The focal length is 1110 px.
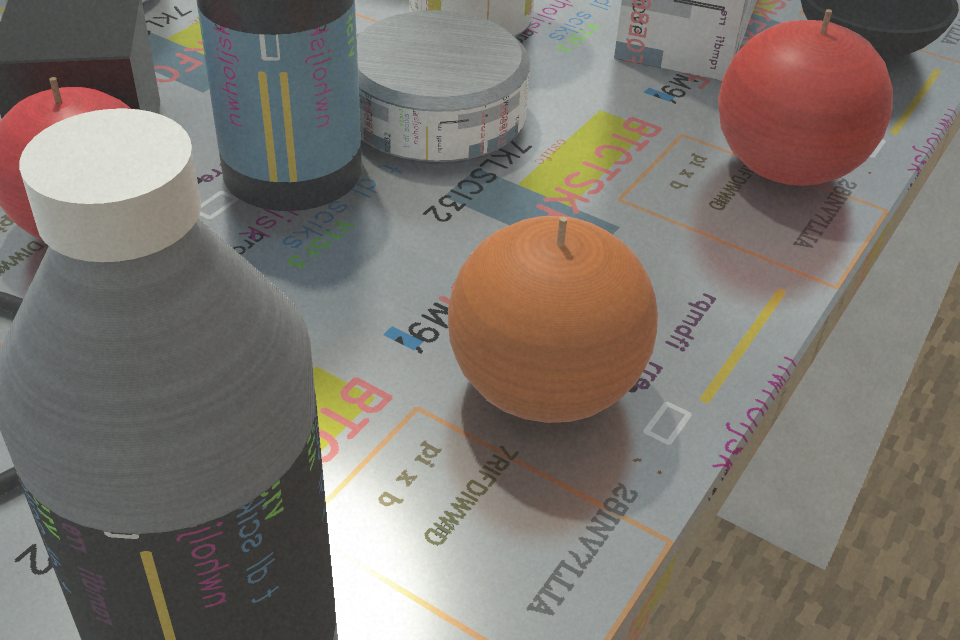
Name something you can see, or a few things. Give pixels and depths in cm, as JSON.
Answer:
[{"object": "bowl", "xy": [889, 19], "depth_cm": 60.3}]

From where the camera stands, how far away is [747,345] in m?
0.419

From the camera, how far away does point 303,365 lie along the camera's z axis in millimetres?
234

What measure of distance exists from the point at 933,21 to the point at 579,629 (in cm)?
41.4

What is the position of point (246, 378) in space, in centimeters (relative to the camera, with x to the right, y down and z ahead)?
(-4.6, 1.2, 21.9)

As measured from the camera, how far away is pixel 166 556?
229 mm

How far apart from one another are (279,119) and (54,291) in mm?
241

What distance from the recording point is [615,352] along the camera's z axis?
34.9 centimetres

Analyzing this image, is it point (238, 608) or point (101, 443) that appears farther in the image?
point (238, 608)

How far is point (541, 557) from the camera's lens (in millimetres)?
345

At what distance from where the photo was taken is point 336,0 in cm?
41.8

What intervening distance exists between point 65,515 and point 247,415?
44 millimetres

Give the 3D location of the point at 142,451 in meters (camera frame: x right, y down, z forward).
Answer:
(-0.064, 0.025, 0.211)

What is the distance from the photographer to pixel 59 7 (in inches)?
18.71

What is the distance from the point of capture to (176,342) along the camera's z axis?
0.686 ft

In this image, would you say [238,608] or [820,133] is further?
[820,133]

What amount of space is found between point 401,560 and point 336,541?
2.2 centimetres
